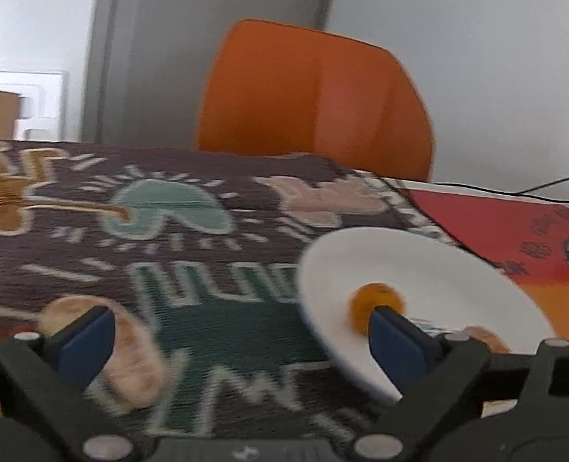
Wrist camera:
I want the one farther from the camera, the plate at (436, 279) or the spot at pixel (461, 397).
The plate at (436, 279).
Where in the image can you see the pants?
This photo doesn't show any pants.
